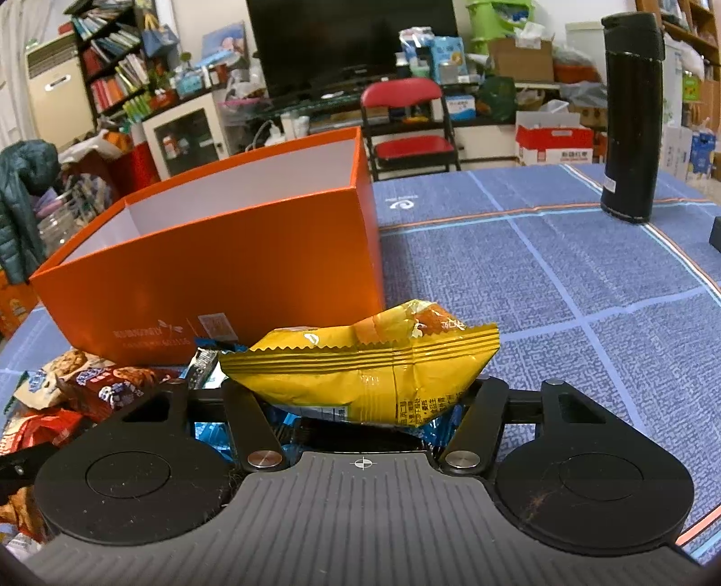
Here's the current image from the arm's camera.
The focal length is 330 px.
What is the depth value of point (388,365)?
86 millimeters.
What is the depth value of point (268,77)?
1476 millimeters.
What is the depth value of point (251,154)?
290 millimeters.
